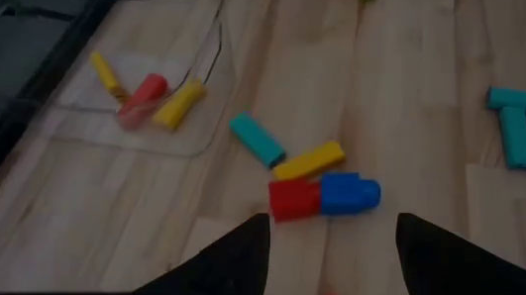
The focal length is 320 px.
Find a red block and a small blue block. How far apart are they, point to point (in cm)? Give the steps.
Red block: pixel (293, 193), depth ~ 30.6 cm
Small blue block: pixel (514, 123), depth ~ 35.4 cm
Gap across the image ~ 25.5 cm
Depth gap = 35.4 - 30.6 = 4.8 cm
Straight-line distance = sqrt(gap across the image**2 + depth gap**2) = sqrt(25.5**2 + 4.8**2) = 25.9 cm
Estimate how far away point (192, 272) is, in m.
0.07
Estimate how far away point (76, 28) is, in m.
0.46
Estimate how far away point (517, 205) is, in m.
0.32
